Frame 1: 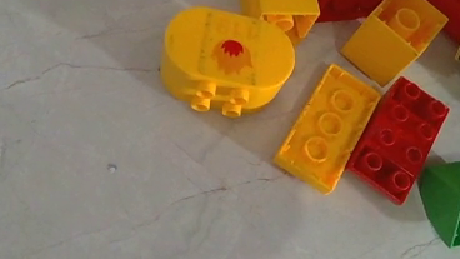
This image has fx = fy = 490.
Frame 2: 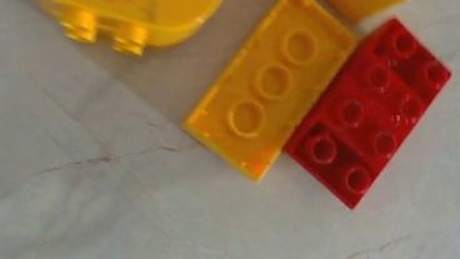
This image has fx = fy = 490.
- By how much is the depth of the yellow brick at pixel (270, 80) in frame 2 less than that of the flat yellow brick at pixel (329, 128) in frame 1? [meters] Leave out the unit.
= 0.081
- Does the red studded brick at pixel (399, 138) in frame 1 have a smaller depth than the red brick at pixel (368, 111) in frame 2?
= no
